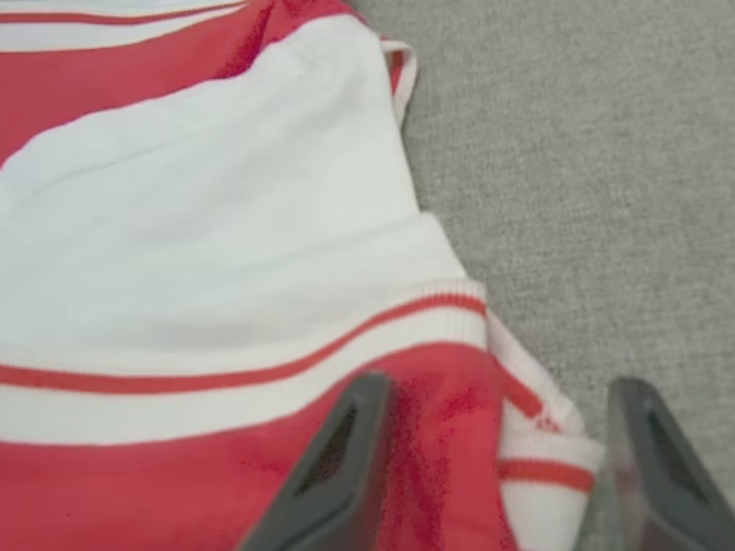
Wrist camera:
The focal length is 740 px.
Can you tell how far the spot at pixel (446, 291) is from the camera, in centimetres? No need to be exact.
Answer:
It's 13 centimetres away.
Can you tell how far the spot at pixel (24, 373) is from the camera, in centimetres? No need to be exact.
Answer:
It's 16 centimetres away.
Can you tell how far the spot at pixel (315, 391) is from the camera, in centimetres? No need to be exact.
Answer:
It's 13 centimetres away.
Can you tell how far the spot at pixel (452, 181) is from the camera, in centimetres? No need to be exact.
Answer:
It's 17 centimetres away.
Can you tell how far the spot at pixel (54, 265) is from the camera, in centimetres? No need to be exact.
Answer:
It's 18 centimetres away.
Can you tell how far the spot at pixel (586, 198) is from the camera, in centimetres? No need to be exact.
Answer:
It's 15 centimetres away.
